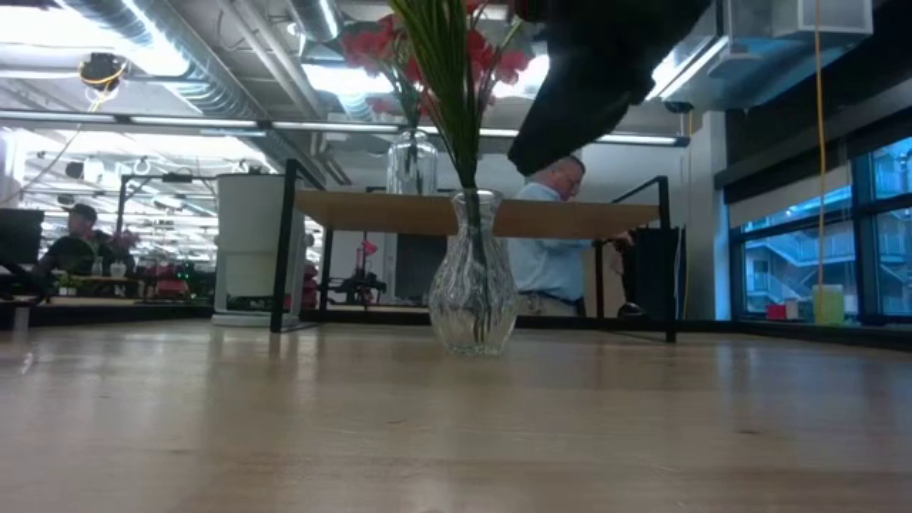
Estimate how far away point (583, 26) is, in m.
0.297
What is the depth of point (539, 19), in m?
0.331
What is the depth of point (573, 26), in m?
0.323
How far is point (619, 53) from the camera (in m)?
0.244
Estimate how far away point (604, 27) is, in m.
0.221
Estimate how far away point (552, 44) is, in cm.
26.0
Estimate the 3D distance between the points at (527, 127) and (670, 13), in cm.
9.4
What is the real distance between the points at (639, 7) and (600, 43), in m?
0.034
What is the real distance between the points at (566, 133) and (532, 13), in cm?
11.3
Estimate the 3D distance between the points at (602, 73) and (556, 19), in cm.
10.0
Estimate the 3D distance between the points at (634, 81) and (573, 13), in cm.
6.1
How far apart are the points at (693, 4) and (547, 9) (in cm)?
8.9
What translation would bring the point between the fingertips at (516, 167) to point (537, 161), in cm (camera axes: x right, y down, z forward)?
1.9, -0.9, 2.3
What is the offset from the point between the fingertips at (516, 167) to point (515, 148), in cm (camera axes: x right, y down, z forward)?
-0.5, -0.5, -3.2
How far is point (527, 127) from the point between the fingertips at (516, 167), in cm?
4.2
